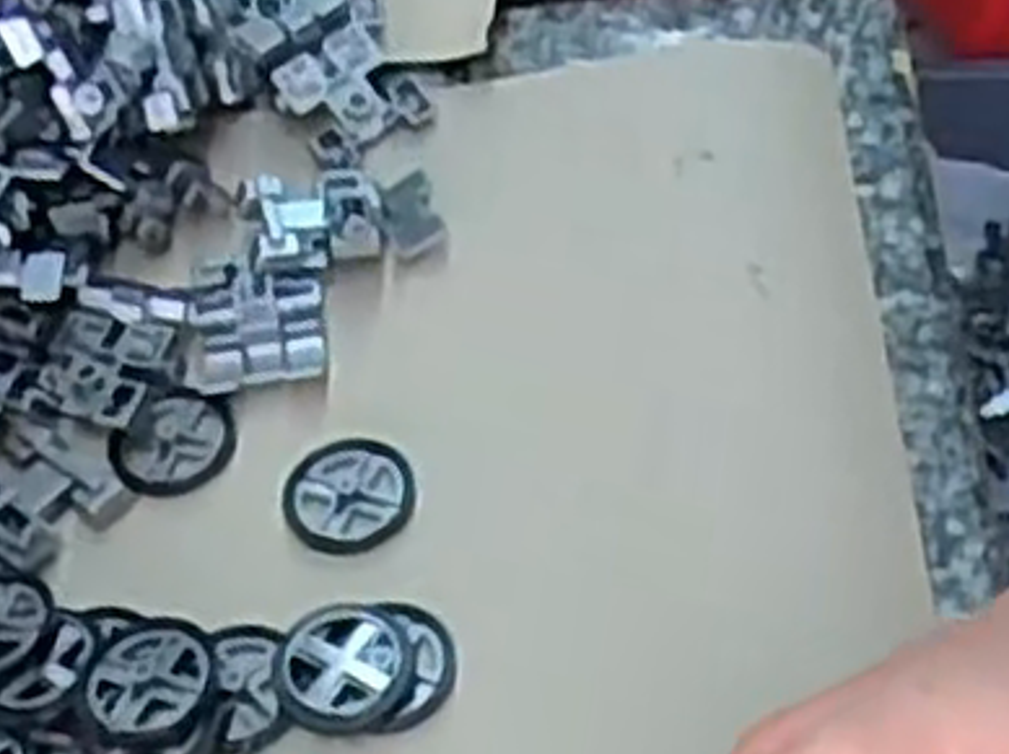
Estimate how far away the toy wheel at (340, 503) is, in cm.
40.1
